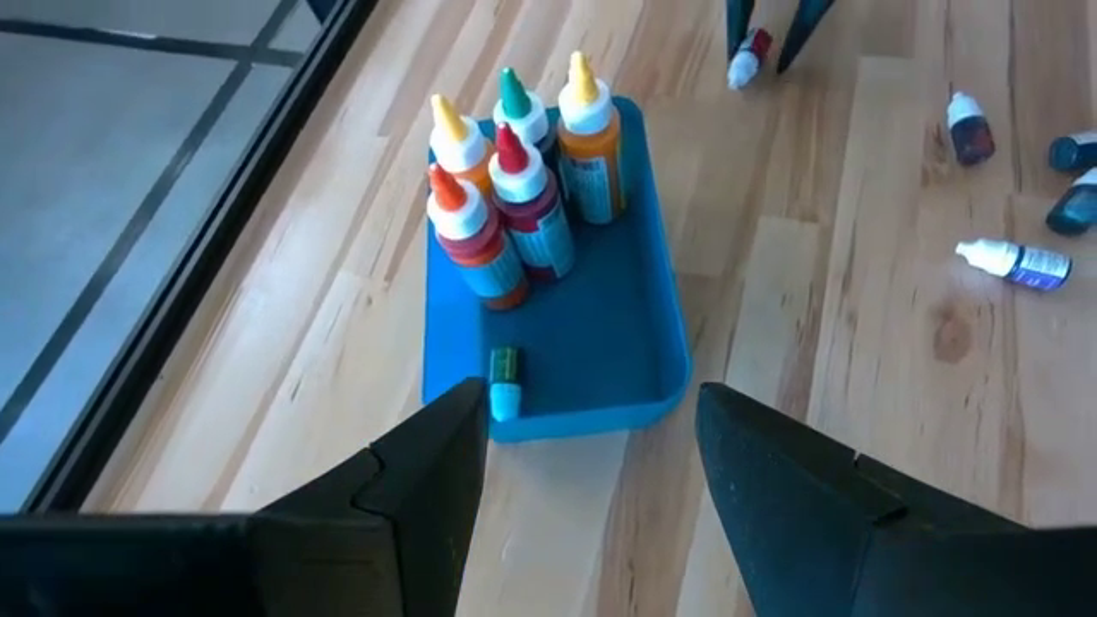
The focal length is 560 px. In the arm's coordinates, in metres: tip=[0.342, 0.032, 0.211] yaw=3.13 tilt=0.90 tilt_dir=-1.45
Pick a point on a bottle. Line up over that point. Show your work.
Bottle: at (588, 112)
Spot straight below the gripper: (638, 552)
Error right in the picture ≈ -0.006 m
Error up in the picture ≈ 0.192 m
Picture right, in the arm's axes = (cos(yaw), sin(yaw)) = (cos(3.13), sin(3.13)) = (-1.000, 0.012)
Picture up, in the arm's axes = (-sin(yaw), cos(yaw)) = (-0.012, -1.000)
Move = error right * picture right + error up * picture up = -0.006 * (-1.000, 0.012) + 0.192 * (-0.012, -1.000) = (0.004, -0.192) m
Target = tip + move = (0.342, 0.032) + (0.004, -0.192) = (0.346, -0.160) m
Length of the move = sqrt(0.004^2 + (-0.192)^2) = 0.192 m
Lined up to begin with (within 0.02 m)? 0.192 >= 0.02, so no
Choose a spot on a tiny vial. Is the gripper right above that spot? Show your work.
Tiny vial: at (969, 127)
Spot straight below the gripper: (638, 552)
Error right in the picture ≈ 0.214 m
Error up in the picture ≈ 0.224 m
Picture right, in the arm's axes = (cos(yaw), sin(yaw)) = (cos(3.13), sin(3.13)) = (-1.000, 0.012)
Picture up, in the arm's axes = (-sin(yaw), cos(yaw)) = (-0.012, -1.000)
Move = error right * picture right + error up * picture up = 0.214 * (-1.000, 0.012) + 0.224 * (-0.012, -1.000) = (-0.217, -0.221) m
Target = tip + move = (0.342, 0.032) + (-0.217, -0.221) = (0.125, -0.189) m
Length of the move = sqrt((-0.217)^2 + (-0.221)^2) = 0.310 m
Lined up (within 0.02 m)? 0.310 >= 0.02, so no
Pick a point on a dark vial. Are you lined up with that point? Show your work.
Dark vial: at (1072, 216)
Spot straight below the gripper: (638, 552)
Error right in the picture ≈ 0.245 m
Error up in the picture ≈ 0.158 m
Picture right, in the arm's axes = (cos(yaw), sin(yaw)) = (cos(3.13), sin(3.13)) = (-1.000, 0.012)
Picture up, in the arm's axes = (-sin(yaw), cos(yaw)) = (-0.012, -1.000)
Move = error right * picture right + error up * picture up = 0.245 * (-1.000, 0.012) + 0.158 * (-0.012, -1.000) = (-0.247, -0.155) m
Target = tip + move = (0.342, 0.032) + (-0.247, -0.155) = (0.095, -0.123) m
Length of the move = sqrt((-0.247)^2 + (-0.155)^2) = 0.292 m
Lined up (within 0.02 m)? 0.292 >= 0.02, so no
